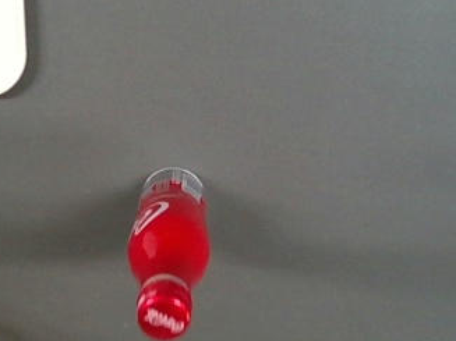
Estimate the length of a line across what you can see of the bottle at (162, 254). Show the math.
Physical span ≈ 4.8 cm
Endpoints: (128, 254), (208, 254)
Apparent span = 208 − 128 = 80 px
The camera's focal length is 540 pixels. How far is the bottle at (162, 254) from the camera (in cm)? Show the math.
Depth = focal length × physical span / apparent span = 540 × 4.8 / 80 = 32.4 cm
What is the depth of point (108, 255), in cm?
45.9
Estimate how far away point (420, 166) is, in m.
0.43
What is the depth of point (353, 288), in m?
0.46
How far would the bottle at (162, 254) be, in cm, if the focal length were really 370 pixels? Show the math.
Depth = focal length × physical span / apparent span = 370 × 4.8 / 80 = 22.2 cm
